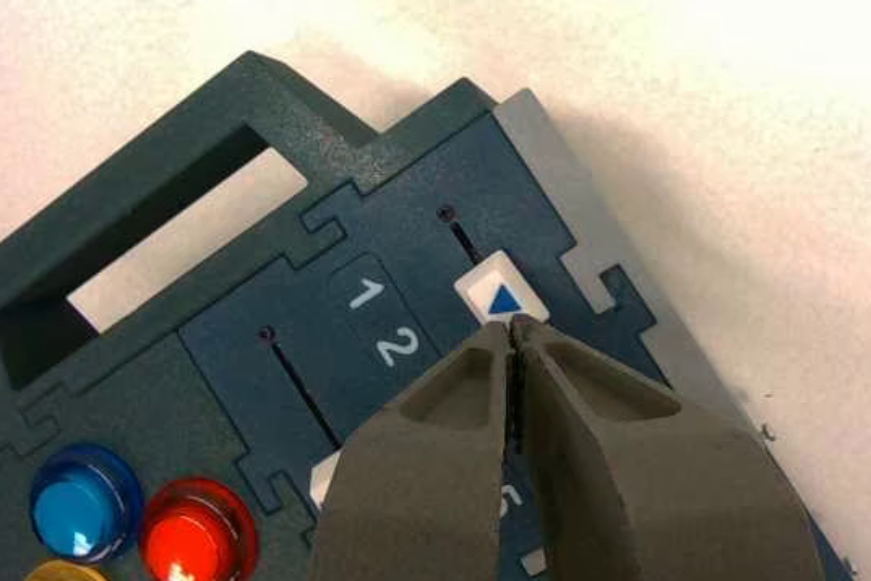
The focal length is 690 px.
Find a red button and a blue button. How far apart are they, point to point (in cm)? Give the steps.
Red button: at (200, 546), depth ~ 17.3 cm
Blue button: at (86, 489), depth ~ 17.9 cm
Offset across the image ~ 3.4 cm
Depth offset = 17.9 - 17.3 = 0.6 cm
Total distance = sqrt(offset across the image**2 + depth offset**2) = sqrt(3.4**2 + 0.6**2) = 3.5 cm
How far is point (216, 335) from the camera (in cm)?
17.8
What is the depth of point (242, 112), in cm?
17.3
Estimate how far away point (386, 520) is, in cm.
7.0
